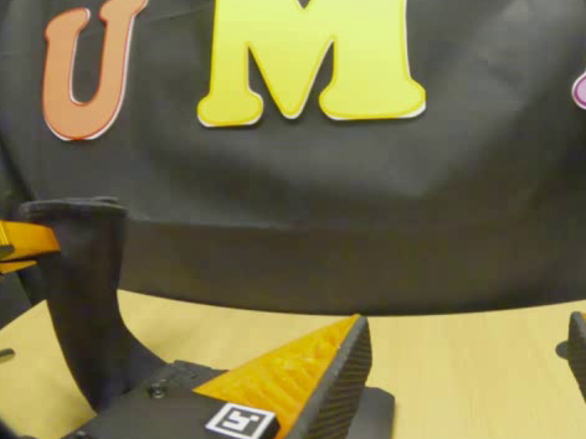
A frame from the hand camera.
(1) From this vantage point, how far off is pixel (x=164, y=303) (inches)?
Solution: 36.4
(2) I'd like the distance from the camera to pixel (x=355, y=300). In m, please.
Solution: 0.733
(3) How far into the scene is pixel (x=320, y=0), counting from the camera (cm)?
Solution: 54.4
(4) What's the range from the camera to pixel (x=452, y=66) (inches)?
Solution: 20.1
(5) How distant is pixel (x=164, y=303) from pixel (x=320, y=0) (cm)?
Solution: 79.8
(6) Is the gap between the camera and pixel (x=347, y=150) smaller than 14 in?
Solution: nope
